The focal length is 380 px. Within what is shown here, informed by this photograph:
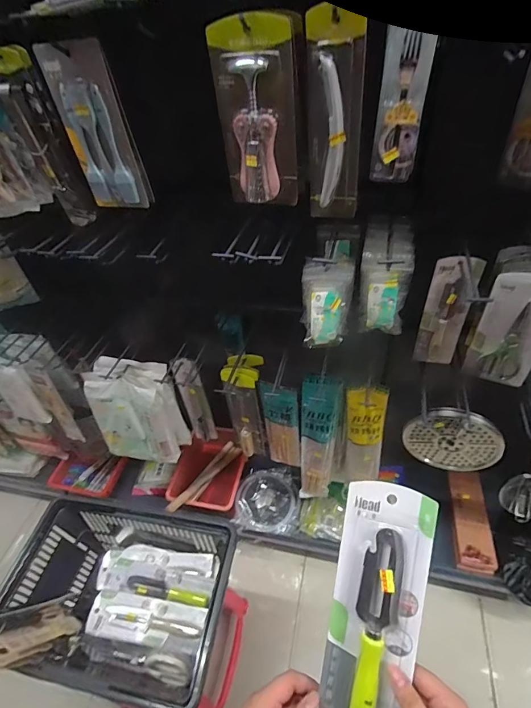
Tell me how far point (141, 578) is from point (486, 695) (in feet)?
3.440

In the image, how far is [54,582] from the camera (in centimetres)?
88.1

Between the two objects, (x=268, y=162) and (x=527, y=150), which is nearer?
(x=268, y=162)

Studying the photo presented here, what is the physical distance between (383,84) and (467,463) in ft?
2.746

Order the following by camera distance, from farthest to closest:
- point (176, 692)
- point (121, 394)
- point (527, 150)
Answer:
1. point (121, 394)
2. point (176, 692)
3. point (527, 150)

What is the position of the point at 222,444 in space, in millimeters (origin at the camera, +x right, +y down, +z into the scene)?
(-179, 374, 1564)

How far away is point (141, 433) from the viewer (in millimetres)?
1087

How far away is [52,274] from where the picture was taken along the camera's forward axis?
1.079 meters

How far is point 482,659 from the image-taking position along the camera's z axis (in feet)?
3.769

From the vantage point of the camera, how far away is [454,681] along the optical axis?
1.153 m

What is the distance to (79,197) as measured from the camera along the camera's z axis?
0.693m

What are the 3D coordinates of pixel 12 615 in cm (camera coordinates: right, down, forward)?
(-47.5, 49.1, 71.3)

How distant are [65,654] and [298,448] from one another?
27.60 inches

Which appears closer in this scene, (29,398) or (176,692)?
(176,692)

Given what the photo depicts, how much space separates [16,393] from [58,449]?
38.5 centimetres

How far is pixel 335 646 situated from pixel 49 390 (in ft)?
3.421

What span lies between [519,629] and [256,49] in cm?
208.4

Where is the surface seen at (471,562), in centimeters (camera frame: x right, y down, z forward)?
(63.1, 64.0, 116.5)

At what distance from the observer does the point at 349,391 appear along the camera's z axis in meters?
0.908

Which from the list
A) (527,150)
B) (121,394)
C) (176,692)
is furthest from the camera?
(121,394)

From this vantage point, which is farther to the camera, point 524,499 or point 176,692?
point 524,499

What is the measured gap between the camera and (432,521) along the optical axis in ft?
1.267

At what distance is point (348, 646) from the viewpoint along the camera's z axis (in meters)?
0.398
